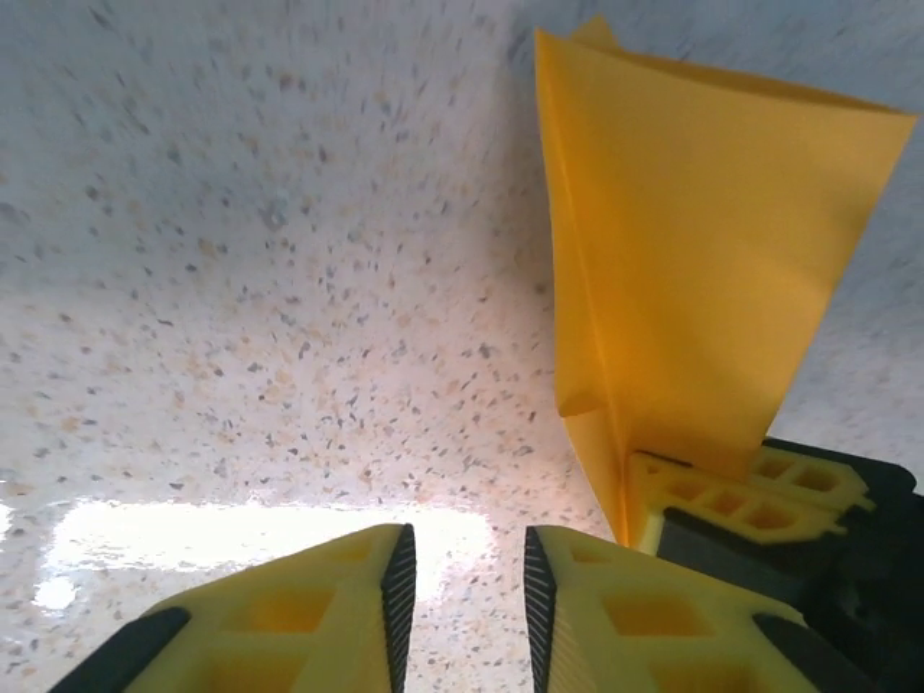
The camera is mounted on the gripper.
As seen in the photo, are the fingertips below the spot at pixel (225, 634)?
No.
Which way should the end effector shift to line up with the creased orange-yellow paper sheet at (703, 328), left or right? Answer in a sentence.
To center on the creased orange-yellow paper sheet, the arm must translate right.
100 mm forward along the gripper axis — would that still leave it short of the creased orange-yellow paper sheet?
no
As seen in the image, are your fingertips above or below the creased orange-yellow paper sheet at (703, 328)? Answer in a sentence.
In the image, the fingertips are below the creased orange-yellow paper sheet at (703, 328).
